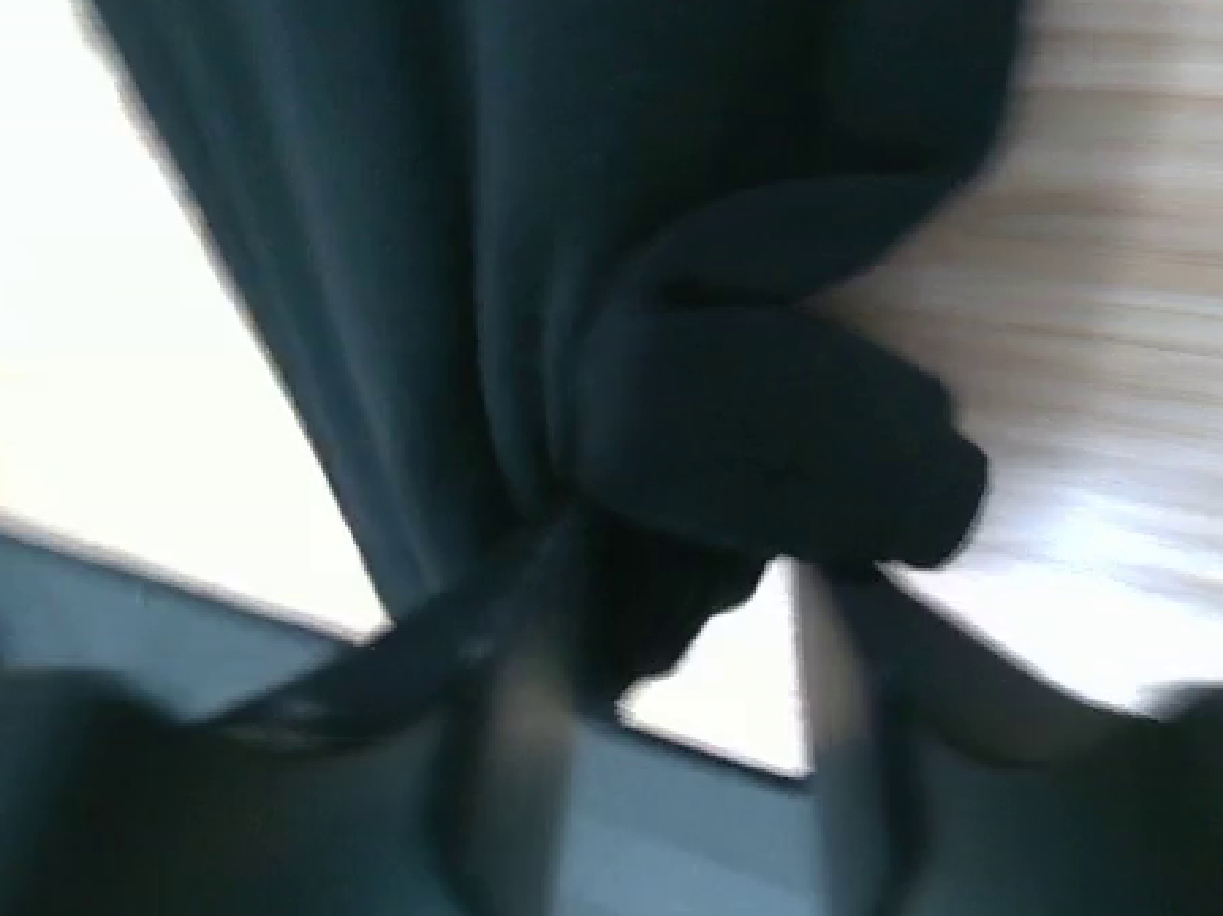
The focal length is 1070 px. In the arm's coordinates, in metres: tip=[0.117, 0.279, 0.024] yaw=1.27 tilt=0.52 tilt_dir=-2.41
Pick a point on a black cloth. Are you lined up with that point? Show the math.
Black cloth: at (547, 58)
Spot straight below the gripper: (685, 524)
Error right in the image ≈ -0.020 m
Error up in the image ≈ 0.062 m
Image right, in the arm's axes = (cos(yaw), sin(yaw)) = (cos(1.27), sin(1.27)) = (0.296, 0.955)
Image up, in the arm's axes = (-sin(yaw), cos(yaw)) = (-0.955, 0.296)
Move = error right * image right + error up * image up = -0.020 * (0.296, 0.955) + 0.062 * (-0.955, 0.296) = (-0.065, -0.001) m
New position = tip + move = (0.117, 0.279) + (-0.065, -0.001) = (0.052, 0.278) m
Length of the move = sqrt((-0.065)^2 + (-0.001)^2) = 0.065 m
Lined up (within 0.02 m)? 0.065 >= 0.02, so no
